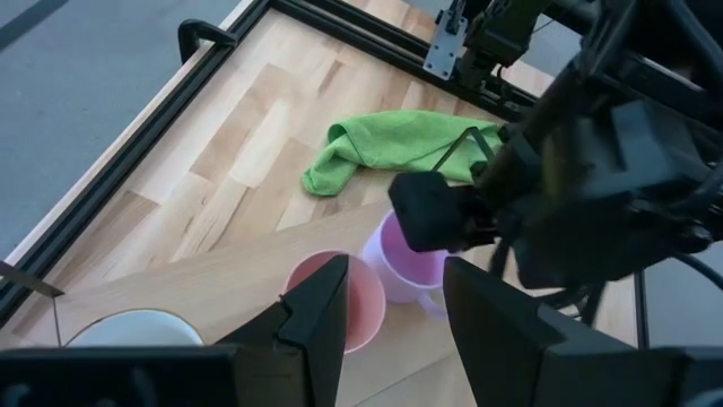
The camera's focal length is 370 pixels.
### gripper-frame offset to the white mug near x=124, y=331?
Shift 17 centimetres left, 10 centimetres down and 10 centimetres forward.

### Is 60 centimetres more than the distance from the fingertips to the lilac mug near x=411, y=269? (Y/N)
Y.

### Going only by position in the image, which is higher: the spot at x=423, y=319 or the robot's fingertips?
In the image, the robot's fingertips appear higher than the spot at x=423, y=319.

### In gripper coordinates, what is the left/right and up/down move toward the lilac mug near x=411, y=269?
Move 4 centimetres right and 13 centimetres down.

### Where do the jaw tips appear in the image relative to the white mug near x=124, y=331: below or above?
The jaw tips appear above the white mug near x=124, y=331 in the image.

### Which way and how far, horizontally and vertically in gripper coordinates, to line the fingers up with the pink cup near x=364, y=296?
The sideways and vertical offset from the gripper's axis to the pink cup near x=364, y=296 is 1 centimetre left and 13 centimetres down.

